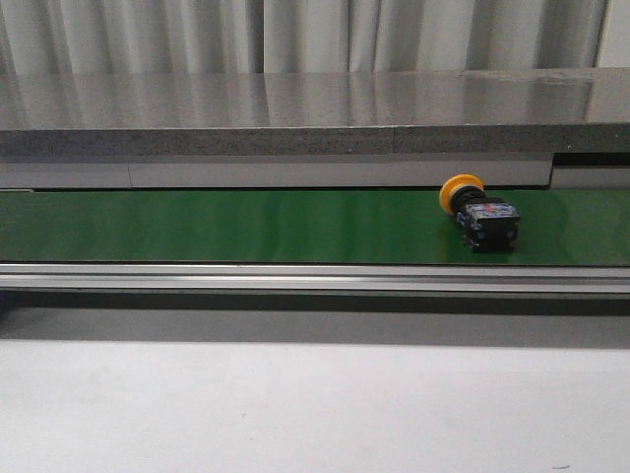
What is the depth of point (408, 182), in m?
0.687
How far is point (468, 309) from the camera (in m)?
0.414
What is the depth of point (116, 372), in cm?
35.1
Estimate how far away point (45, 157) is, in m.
0.689
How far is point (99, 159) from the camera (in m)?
0.696
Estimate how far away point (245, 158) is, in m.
0.683
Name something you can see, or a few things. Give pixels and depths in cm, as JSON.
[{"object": "grey stone slab bench", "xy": [44, 114], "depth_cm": 130.2}, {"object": "grey conveyor rear rail", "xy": [561, 169], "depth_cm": 66.9}, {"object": "aluminium conveyor front rail", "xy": [160, 278], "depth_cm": 36.9}, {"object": "white pleated curtain", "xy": [37, 36], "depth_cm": 125.8}]
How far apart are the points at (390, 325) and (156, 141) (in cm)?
43.4
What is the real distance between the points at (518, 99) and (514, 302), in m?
0.974
